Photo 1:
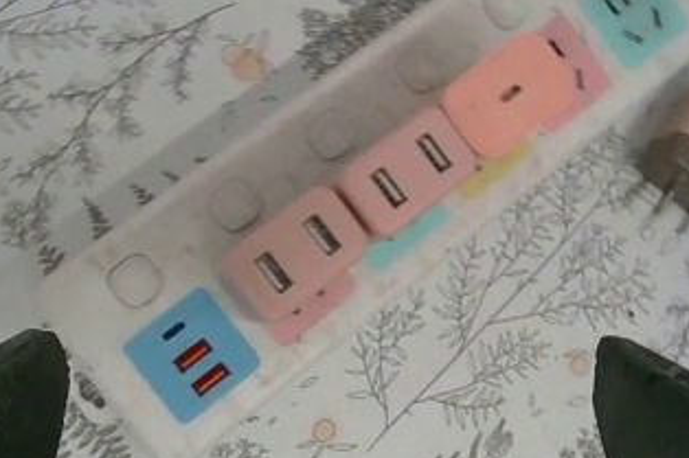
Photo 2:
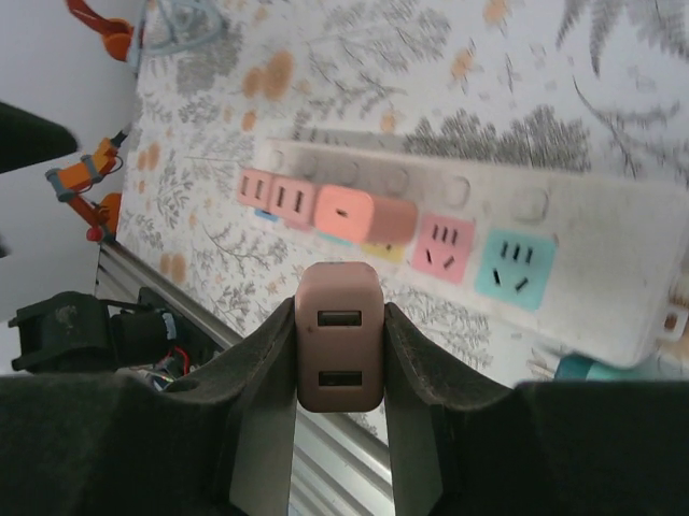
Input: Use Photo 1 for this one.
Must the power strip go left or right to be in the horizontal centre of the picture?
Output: Right.
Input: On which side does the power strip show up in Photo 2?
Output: Right.
